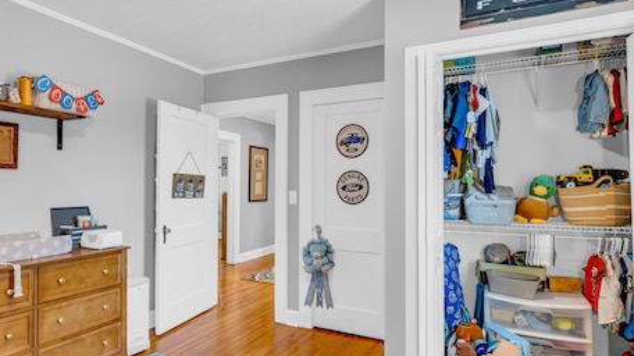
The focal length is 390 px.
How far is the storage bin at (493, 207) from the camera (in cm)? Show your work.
Opposite edges: (463, 204), (515, 204)
Actual size ≈ 34.0 cm
Apparent size = 515 - 463 = 52 px
Distance = focal length * actual size / apparent size = 390 * 34.0 / 52 = 255.0 cm
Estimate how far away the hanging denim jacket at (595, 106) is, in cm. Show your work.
Opposite edges: (594, 71), (594, 133)
Actual size ≈ 38.7 cm
Apparent size = 133 - 71 = 62 px
Distance = focal length * actual size / apparent size = 390 * 38.7 / 62 = 243.4 cm
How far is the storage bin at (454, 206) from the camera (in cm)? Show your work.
Opposite edges: (453, 193), (453, 220)
Actual size ≈ 19.1 cm
Apparent size = 220 - 193 = 27 px
Distance = focal length * actual size / apparent size = 390 * 19.1 / 27 = 275.9 cm
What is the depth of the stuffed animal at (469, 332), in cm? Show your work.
Opposite edges: (454, 331), (484, 331)
Actual size ≈ 18.2 cm
Apparent size = 484 - 454 = 30 px
Distance = focal length * actual size / apparent size = 390 * 18.2 / 30 = 236.6 cm
